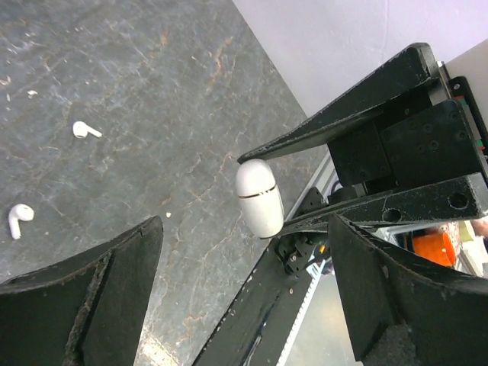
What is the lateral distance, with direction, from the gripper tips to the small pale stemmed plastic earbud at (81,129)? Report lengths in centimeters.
left: 18.7 centimeters
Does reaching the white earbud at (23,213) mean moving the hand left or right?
left
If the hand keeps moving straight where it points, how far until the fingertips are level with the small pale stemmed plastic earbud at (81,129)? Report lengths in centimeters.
18.2 centimeters
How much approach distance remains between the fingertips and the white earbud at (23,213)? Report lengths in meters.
0.074 meters
